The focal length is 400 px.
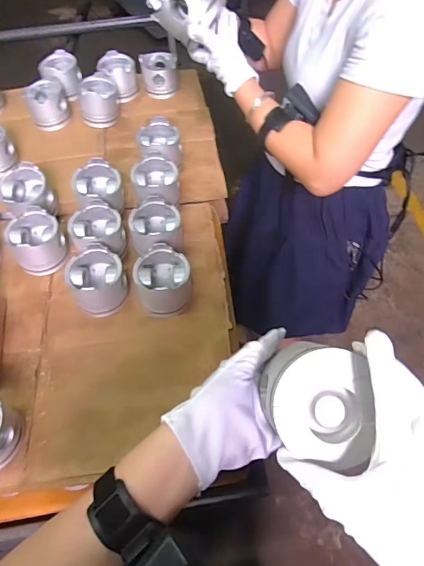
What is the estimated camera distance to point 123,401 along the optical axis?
630 mm

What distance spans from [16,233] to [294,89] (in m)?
0.54

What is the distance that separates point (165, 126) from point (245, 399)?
683 mm

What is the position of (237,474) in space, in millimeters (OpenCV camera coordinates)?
(42, 315, 665)

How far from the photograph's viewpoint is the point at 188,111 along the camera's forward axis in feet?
3.17

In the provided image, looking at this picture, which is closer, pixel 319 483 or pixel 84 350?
pixel 319 483

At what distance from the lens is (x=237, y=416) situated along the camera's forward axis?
0.33 meters

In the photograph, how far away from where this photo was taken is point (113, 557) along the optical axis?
12.19 inches

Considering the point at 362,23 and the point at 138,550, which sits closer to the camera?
the point at 138,550

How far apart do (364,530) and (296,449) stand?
6.7 cm

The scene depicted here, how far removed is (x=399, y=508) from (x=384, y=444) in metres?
0.04

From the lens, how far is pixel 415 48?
0.53 meters

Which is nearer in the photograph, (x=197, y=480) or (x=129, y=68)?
(x=197, y=480)

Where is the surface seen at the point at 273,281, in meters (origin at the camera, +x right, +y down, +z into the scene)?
(0.144, -0.003, 0.948)

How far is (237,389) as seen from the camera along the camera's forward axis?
338mm

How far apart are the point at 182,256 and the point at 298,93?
0.32 m

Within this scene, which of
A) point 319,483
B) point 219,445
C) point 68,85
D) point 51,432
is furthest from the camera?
point 68,85

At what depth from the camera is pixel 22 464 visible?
1.874 ft

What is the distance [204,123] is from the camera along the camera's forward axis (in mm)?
954

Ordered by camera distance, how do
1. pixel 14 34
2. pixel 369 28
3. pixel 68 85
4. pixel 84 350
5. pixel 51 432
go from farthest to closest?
pixel 14 34 → pixel 68 85 → pixel 84 350 → pixel 51 432 → pixel 369 28

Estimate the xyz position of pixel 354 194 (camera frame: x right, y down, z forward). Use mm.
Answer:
(278, -173, 787)

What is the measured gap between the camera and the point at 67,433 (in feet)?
1.94

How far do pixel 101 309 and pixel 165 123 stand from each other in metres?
0.43
